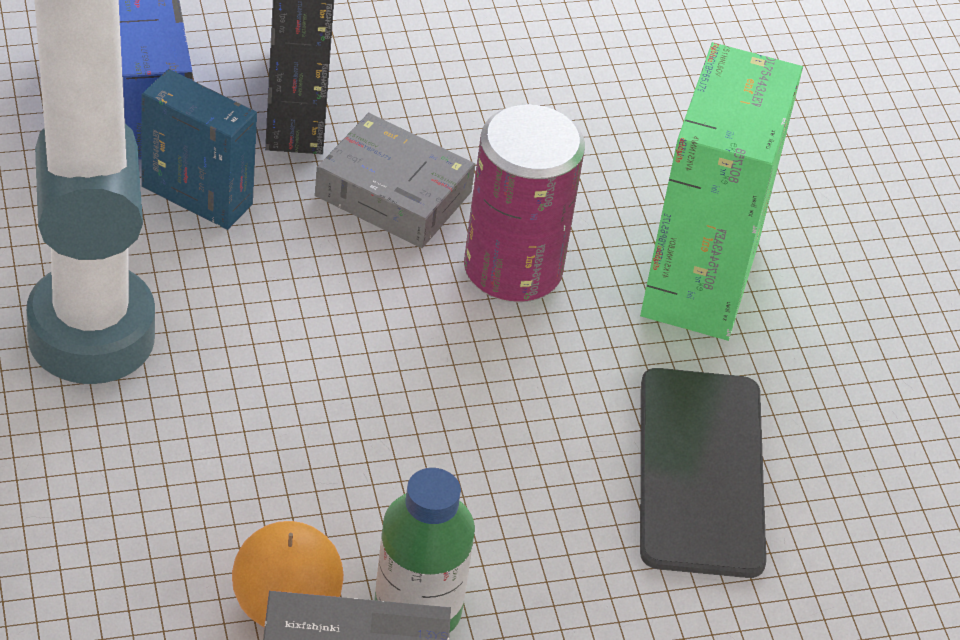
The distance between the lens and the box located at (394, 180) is 1.7m.
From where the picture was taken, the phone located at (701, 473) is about 1.6m away.
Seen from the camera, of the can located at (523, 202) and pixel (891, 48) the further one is pixel (891, 48).
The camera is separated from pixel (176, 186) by 1.7m.
